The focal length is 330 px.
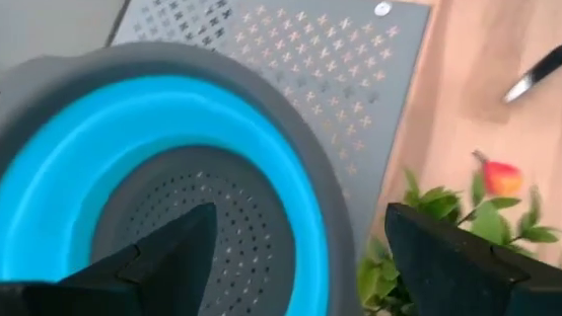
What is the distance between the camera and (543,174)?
30.9 cm

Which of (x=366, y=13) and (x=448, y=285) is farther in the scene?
(x=366, y=13)

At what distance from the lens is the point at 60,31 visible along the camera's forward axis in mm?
457

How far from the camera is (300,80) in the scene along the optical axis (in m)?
0.211

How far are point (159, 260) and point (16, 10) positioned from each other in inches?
24.02

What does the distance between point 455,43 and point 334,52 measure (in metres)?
0.215

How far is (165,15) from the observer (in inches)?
9.53

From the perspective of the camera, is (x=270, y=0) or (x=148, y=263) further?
(x=270, y=0)

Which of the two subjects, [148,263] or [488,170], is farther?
[488,170]

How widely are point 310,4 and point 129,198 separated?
17.1cm

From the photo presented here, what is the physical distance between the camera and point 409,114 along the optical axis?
344 millimetres

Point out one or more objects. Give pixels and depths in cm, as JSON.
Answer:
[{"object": "blue colander", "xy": [139, 180], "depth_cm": 20.2}]

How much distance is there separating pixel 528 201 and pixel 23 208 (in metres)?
0.388

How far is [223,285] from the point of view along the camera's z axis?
185mm

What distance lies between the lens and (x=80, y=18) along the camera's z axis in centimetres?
45.5

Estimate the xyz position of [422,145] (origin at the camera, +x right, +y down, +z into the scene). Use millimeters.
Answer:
(143, -13, 335)

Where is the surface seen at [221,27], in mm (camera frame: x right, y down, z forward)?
(-42, -91, 230)

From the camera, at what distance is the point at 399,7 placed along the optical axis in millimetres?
202
